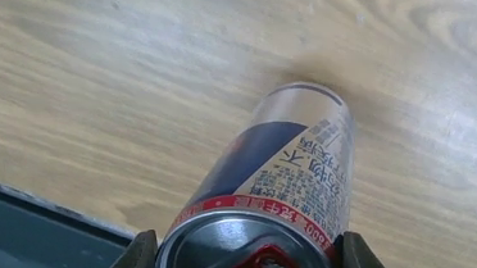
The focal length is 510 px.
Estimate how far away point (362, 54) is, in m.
0.26
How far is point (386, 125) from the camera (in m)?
0.27
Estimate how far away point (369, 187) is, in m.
0.29
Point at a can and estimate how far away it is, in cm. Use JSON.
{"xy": [245, 262], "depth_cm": 13.2}
